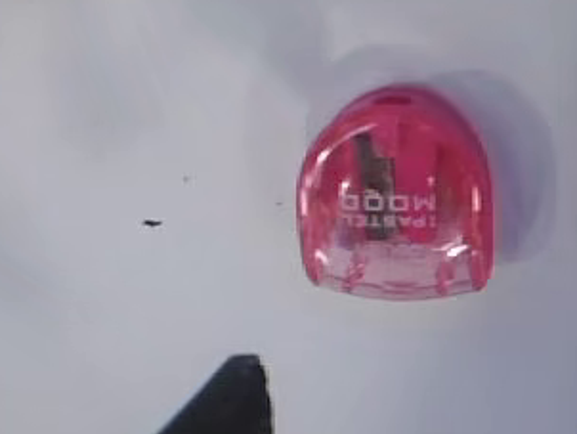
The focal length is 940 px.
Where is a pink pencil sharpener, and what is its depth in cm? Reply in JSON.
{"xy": [394, 180], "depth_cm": 17.4}
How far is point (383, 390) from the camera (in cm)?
20.7
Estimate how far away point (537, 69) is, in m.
0.180
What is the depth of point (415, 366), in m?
0.204
